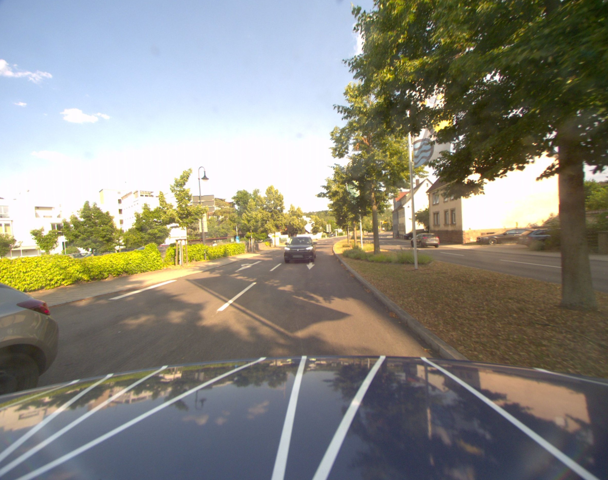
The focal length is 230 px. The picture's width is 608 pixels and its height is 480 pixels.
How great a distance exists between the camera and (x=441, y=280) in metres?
7.33

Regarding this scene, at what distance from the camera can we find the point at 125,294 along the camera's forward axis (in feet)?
25.1

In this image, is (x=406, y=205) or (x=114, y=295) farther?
(x=406, y=205)

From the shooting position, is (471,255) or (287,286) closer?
(287,286)

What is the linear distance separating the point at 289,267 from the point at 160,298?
682 cm

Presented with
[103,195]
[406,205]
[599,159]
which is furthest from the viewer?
[103,195]

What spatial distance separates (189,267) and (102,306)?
717cm

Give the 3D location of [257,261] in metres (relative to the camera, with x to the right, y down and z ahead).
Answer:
(-3.35, 1.58, 16.89)

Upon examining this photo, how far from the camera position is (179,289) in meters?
8.22

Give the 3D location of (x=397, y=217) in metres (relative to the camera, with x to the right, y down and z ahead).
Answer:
(23.40, -5.73, 57.81)

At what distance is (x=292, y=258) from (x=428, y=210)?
33.0 meters

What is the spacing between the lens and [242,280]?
9.52 metres

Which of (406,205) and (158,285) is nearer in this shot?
(158,285)

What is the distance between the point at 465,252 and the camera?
60.9ft

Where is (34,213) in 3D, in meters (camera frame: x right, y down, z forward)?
(-54.28, -5.21, 46.83)

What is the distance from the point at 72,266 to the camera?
8.38 metres

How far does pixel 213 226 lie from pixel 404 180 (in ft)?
252

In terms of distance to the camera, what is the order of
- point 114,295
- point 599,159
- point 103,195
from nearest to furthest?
point 599,159, point 114,295, point 103,195

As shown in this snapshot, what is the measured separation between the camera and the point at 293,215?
2050 inches

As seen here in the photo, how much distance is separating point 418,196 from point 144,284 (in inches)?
1928

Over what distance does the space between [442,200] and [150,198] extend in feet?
268

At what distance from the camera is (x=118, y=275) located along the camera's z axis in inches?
394

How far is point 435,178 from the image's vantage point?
6.61 m
